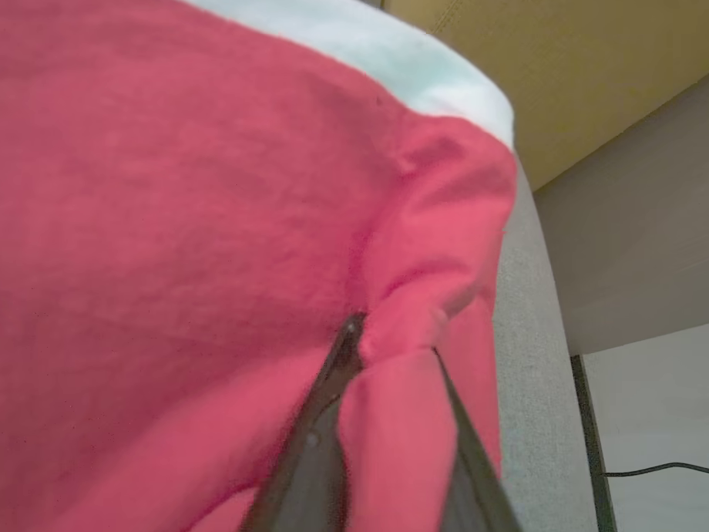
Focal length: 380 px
How far are the spot at (623, 112) and the spot at (464, 21) from each other? (in millimetres) A rough figure will do.
233 mm
quick check: the spot at (620, 200) or the spot at (488, 18) closer to cam?
the spot at (488, 18)
Estimate how far the spot at (707, 75) lies from the spot at (583, 77) in the physical scene. (in millimetres) A rough figure will do.
153 mm
distance from camera to the spot at (583, 77)? (in millimetres) A rough figure will do.
397 mm
Can you tell how far the spot at (604, 142) is from the camera? (in millimetres) A rough figure will do.
484 mm
